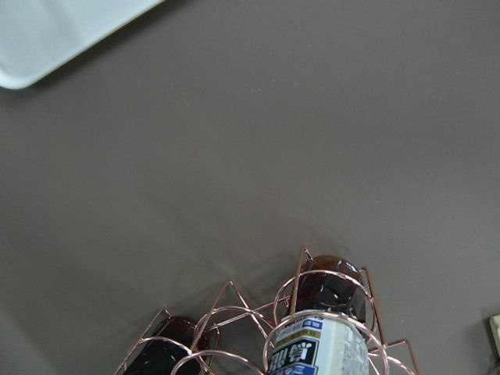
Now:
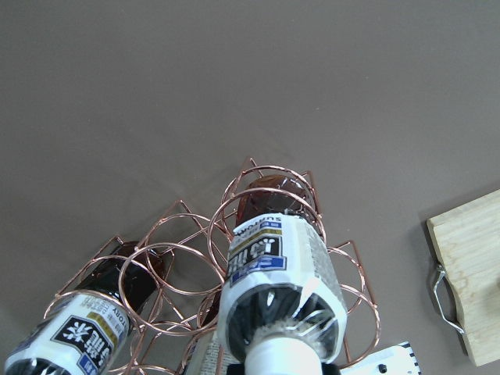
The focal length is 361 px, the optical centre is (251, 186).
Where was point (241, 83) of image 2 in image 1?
[299, 174]
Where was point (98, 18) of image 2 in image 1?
[163, 110]
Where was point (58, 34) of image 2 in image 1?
[124, 123]
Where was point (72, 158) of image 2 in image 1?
[128, 234]
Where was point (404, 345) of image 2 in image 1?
out of view
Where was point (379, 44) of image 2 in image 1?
[448, 143]
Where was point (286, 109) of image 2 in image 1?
[344, 201]
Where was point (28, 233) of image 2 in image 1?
[81, 299]
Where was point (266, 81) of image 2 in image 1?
[325, 173]
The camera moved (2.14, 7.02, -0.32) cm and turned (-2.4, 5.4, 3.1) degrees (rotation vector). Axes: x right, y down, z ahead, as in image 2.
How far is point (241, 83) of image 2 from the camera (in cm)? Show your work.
In image 1: (299, 174)
Lens distortion: small
With the camera's turn undone = (299, 174) rotated by (2.4, -5.4, -3.1) degrees = (264, 157)
Disparity in y = 157 - 83 = 74 px
Pixels from centre = 157 - 186 = -29 px
Depth = (focal length * move down - pixels from centre * move ahead) / disparity = (361 * 7.02 - (-29) * (-0.32)) / 74 = (2534.22 - 9.28) / 74 = 2524.94 / 74 = 34.1 cm
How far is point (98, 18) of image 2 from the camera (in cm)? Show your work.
In image 1: (163, 110)
Lens distortion: small
With the camera's turn undone = (163, 110) rotated by (2.4, -5.4, -3.1) degrees = (120, 98)
Disparity in y = 98 - 18 = 80 px
Pixels from centre = 98 - 186 = -88 px
Depth = (focal length * move down - pixels from centre * move ahead) / disparity = (361 * 7.02 - (-88) * (-0.32)) / 80 = (2534.22 - 28.16) / 80 = 2506.06 / 80 = 31.3 cm
